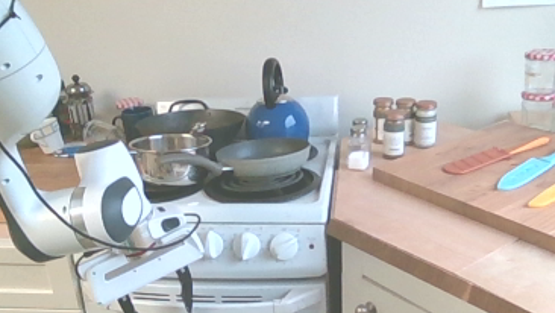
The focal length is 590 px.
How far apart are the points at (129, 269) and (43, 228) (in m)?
0.189
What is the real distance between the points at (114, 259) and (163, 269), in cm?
8.6
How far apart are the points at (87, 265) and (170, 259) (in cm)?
13.5
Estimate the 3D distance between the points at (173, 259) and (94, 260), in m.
0.129
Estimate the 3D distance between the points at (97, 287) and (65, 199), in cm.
19.3
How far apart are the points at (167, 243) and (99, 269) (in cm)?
11.7
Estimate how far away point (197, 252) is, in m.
1.017
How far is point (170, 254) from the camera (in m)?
0.997
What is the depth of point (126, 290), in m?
0.984
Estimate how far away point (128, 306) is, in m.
1.001
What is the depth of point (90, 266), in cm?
94.8
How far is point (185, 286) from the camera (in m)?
1.036
